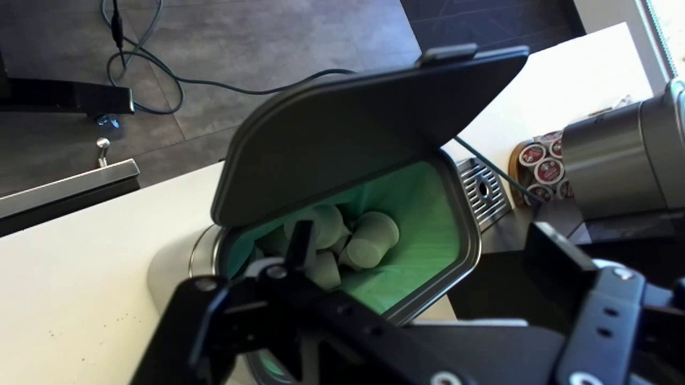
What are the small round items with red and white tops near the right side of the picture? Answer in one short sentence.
They look like single-serve coffee pods.
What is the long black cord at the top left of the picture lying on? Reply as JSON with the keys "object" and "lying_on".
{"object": "black cord", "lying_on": "floor"}
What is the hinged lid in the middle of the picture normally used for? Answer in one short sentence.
It is used to cover the container and keep its contents out of sight.
So how far away from us is the spot at pixel <388, 46> in this picture? Round it.
195 cm
